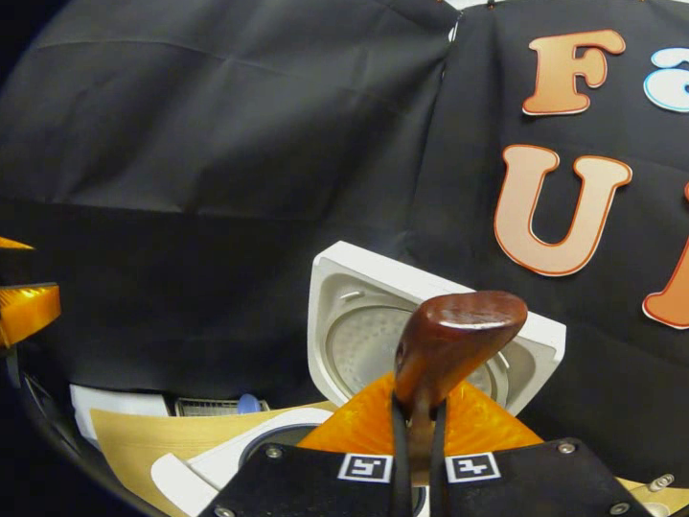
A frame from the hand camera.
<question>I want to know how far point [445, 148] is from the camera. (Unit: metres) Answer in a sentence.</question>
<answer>In camera coordinates, point [445, 148] has a depth of 0.790 m.</answer>
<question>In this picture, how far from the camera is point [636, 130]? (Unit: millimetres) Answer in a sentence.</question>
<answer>From the lens, point [636, 130] is about 322 mm away.</answer>
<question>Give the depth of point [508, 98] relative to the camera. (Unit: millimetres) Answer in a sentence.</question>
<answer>Point [508, 98] is at a depth of 574 mm.</answer>
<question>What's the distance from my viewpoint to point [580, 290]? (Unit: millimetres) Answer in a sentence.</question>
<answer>The range from the camera to point [580, 290] is 473 mm.</answer>
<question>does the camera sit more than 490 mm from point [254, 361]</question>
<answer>yes</answer>
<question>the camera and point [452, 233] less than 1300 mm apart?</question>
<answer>yes</answer>
